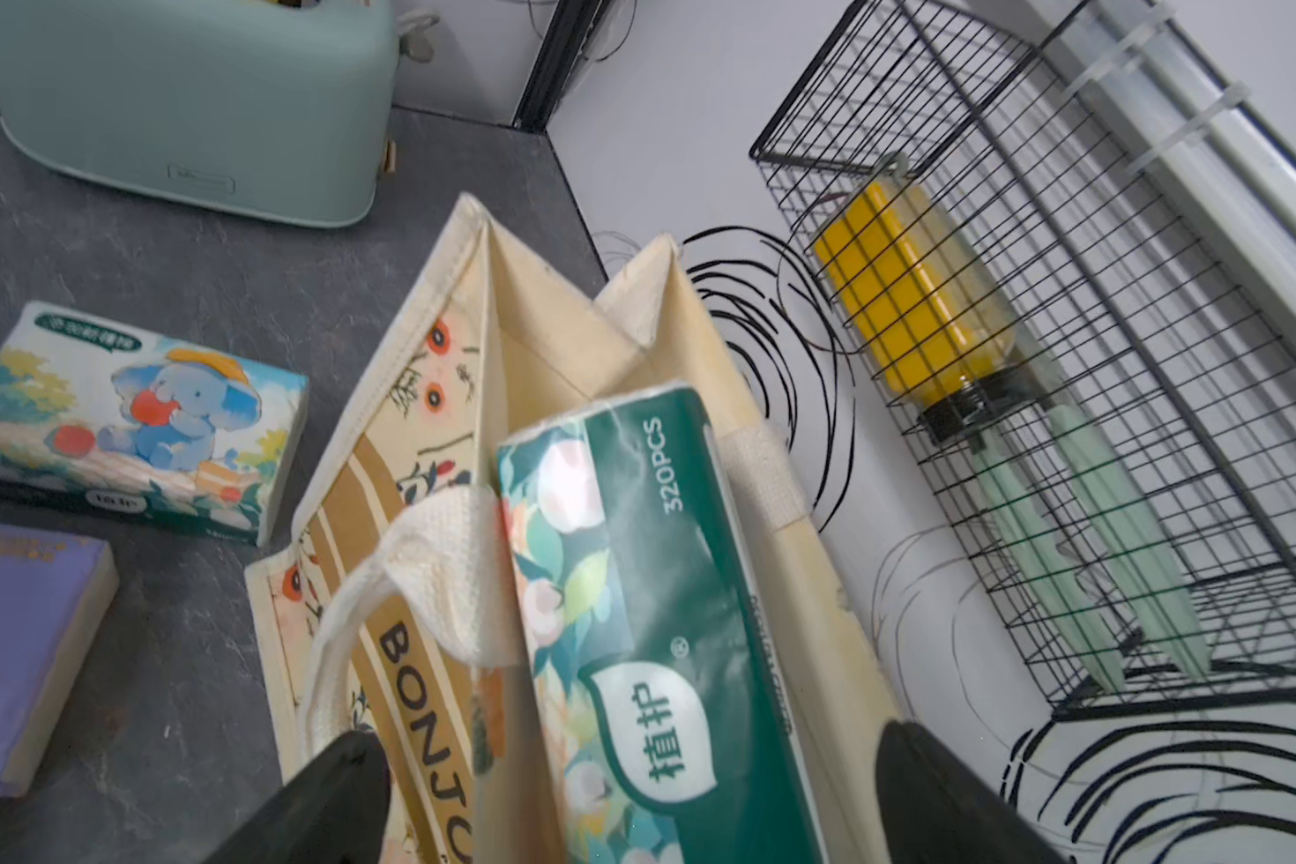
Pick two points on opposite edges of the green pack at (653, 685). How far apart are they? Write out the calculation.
Physical span: about 5.3 cm
Edges: (538, 709), (773, 661)
Span in the image = sqrt((773 - 538)^2 + (709 - 661)^2) = 240 px
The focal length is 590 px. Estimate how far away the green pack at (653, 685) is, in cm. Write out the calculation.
Distance from the camera = focal length * physical span / span in the image = 590 * 5.3 / 240 = 13.0 cm
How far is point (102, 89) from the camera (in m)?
0.364
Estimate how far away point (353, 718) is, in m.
0.301
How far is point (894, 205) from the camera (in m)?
0.247
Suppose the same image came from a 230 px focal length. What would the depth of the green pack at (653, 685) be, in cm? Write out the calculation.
Distance from the camera = focal length * physical span / span in the image = 230 * 5.3 / 240 = 5.1 cm
